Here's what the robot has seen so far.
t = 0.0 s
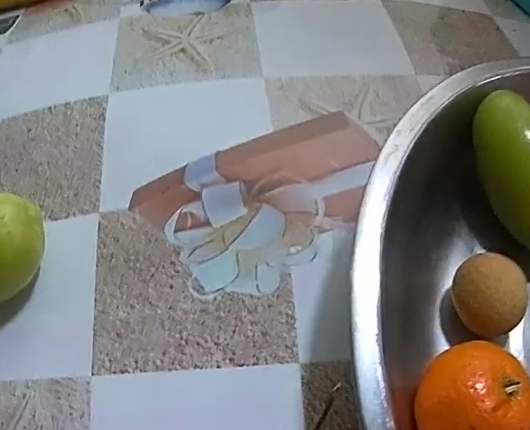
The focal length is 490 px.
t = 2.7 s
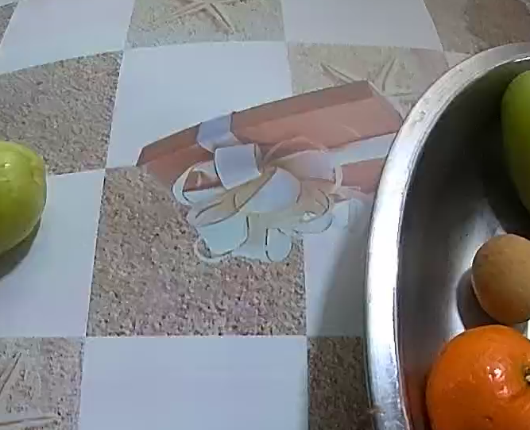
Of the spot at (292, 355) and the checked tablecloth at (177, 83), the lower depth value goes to the spot at (292, 355).
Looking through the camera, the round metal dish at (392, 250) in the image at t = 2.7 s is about 11.5cm away.
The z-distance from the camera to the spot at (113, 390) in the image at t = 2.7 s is 13.0cm.
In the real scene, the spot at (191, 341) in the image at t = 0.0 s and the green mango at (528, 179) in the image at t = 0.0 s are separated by 12.3cm, point to point.
